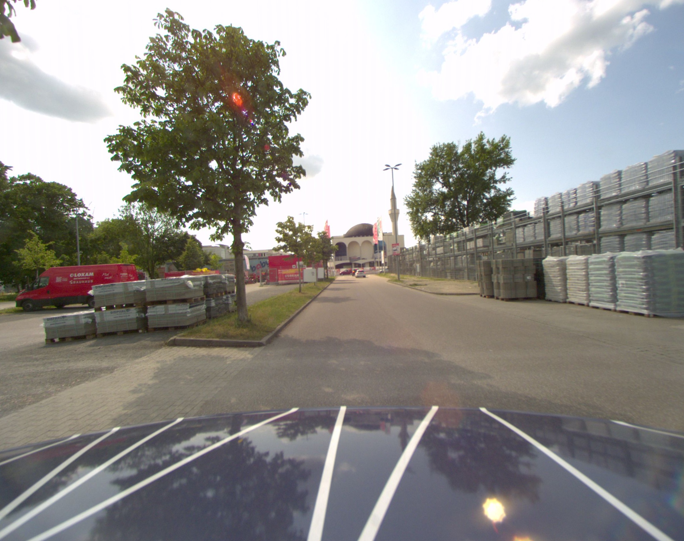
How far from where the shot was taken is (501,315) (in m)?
8.58

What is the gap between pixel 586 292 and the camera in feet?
27.8

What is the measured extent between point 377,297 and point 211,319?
948cm

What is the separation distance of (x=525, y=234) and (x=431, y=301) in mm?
8123

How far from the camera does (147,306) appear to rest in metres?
7.00

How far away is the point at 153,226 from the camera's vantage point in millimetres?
59755

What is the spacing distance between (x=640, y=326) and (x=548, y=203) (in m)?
9.79

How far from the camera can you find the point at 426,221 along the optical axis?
43068mm

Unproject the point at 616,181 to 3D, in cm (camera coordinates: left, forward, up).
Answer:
(-1064, 1045, 345)

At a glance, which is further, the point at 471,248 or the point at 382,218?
the point at 382,218

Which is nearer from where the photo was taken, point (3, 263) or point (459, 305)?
point (459, 305)

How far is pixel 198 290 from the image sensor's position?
7.75m

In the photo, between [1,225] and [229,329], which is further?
[1,225]

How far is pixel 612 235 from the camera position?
1054 cm

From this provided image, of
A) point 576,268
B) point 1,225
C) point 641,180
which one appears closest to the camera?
point 576,268

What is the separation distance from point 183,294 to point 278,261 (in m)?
29.1

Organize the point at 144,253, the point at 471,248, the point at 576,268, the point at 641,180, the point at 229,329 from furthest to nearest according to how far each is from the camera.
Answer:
the point at 144,253 → the point at 471,248 → the point at 641,180 → the point at 576,268 → the point at 229,329

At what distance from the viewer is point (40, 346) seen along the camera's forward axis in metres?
7.59

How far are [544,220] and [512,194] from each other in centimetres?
3561

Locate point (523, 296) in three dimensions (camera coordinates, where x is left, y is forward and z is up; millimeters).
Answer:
(-6935, 10288, -999)

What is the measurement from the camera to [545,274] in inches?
394

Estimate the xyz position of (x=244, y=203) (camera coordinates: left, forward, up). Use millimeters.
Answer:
(2876, 8050, 1984)

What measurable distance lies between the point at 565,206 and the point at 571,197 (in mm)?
562
